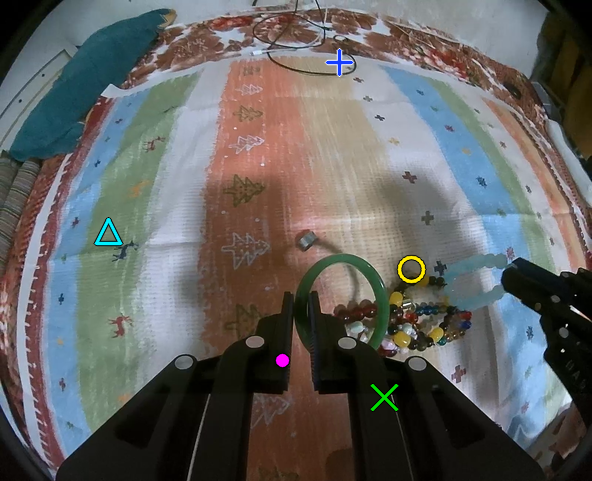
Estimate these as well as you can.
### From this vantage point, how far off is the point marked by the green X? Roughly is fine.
51 millimeters

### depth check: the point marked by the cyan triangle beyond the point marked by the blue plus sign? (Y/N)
N

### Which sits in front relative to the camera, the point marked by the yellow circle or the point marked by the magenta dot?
the point marked by the magenta dot

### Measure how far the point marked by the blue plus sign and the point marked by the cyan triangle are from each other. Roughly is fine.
500 millimeters

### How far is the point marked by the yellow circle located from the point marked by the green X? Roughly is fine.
172 millimeters

